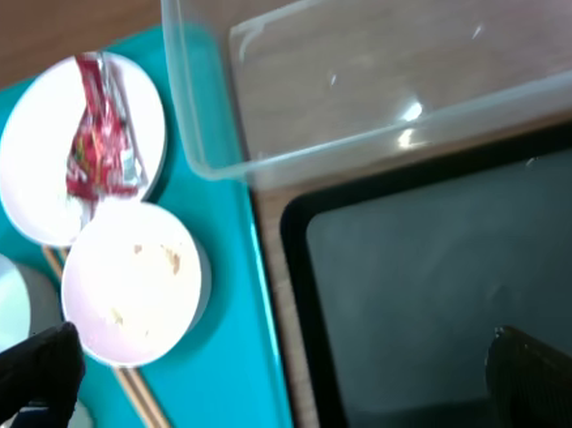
Relative to the hand, does the black tray at (495, 272) fall on the left or right?
right
How much more must the gripper move forward for its fingers to be level with the black tray at (495, 272)?
~17.2 centimetres
